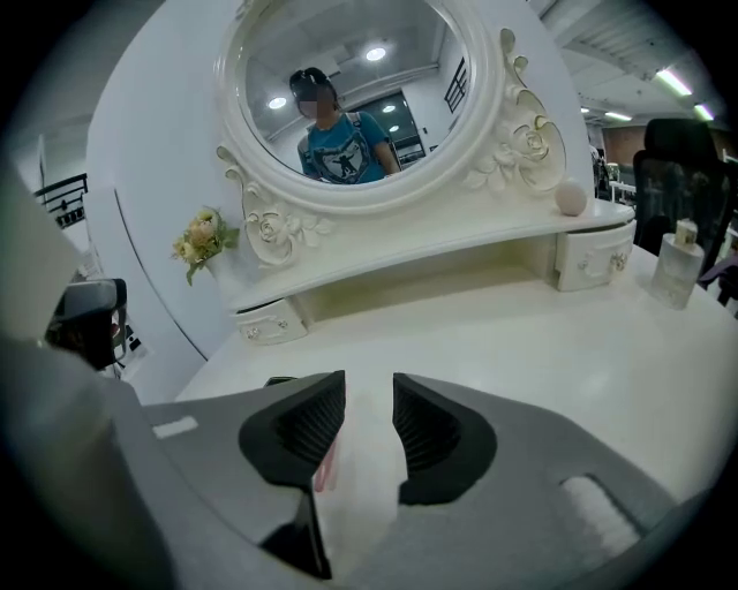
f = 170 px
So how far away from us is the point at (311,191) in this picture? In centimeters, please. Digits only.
27.4
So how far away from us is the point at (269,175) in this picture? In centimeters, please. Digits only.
26.6
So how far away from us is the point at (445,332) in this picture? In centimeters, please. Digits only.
19.6
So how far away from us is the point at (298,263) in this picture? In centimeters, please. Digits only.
36.6
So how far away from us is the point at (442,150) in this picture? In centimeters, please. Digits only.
21.3
